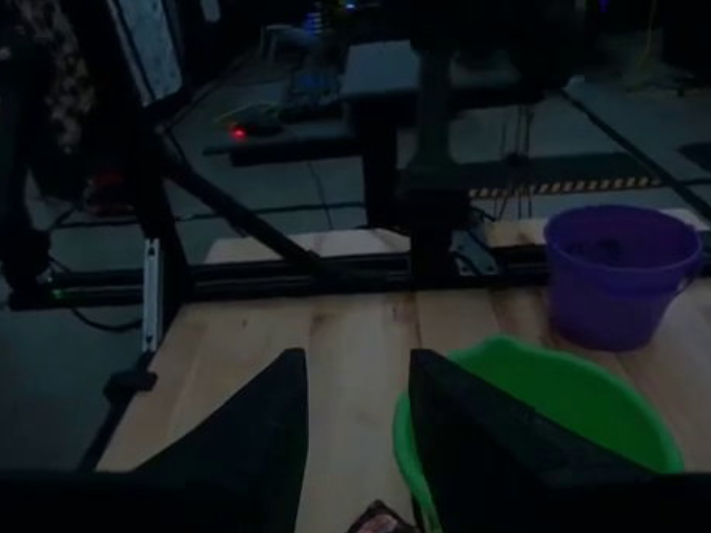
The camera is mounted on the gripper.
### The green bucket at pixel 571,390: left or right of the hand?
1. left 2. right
2

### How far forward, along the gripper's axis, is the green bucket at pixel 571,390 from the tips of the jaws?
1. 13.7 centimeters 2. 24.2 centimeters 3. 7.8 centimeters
2

